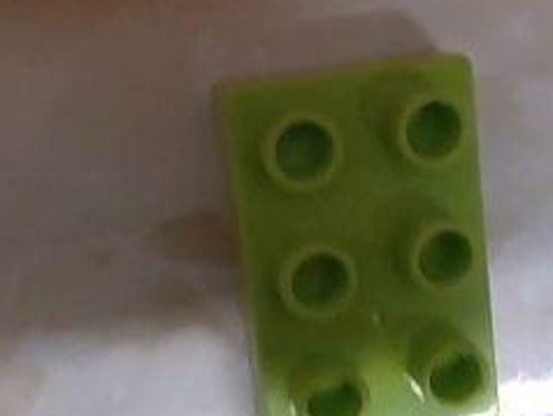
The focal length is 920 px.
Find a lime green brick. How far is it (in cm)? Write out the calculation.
Pixel: (358, 300)
Edge pixels: (253, 321), (488, 291)
Size in the image = √((488 - 253)² + (321 - 291)²) = 237 px
Real size ≈ 3.1 cm
Distance from the camera = focal length × real size / size in the image = 920 × 3.1 / 237 = 12.0 cm
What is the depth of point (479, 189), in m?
0.115
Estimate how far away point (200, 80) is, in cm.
11.6
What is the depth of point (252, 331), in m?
0.116
